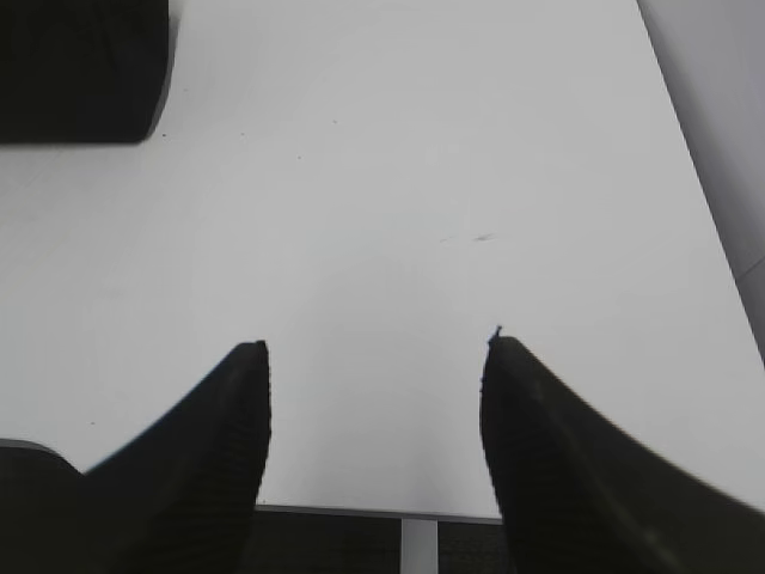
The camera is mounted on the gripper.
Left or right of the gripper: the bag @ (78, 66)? left
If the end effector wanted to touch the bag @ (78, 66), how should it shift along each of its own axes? left: 178 mm / up: 34 mm / forward: 283 mm
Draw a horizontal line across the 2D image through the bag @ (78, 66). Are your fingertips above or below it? below
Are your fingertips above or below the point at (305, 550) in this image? above
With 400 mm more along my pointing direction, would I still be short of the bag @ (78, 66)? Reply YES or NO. NO
